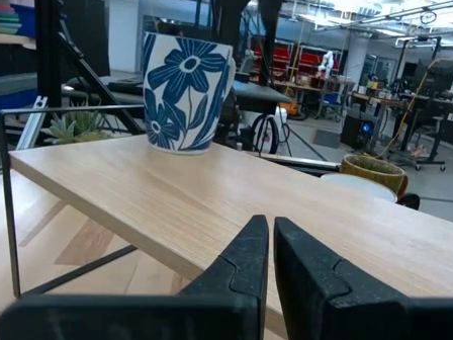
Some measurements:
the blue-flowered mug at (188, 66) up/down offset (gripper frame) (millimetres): 43 up
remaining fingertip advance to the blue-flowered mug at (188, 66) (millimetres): 209
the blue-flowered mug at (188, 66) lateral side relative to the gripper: left
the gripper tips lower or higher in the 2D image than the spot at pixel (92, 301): higher
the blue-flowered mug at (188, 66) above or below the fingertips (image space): above
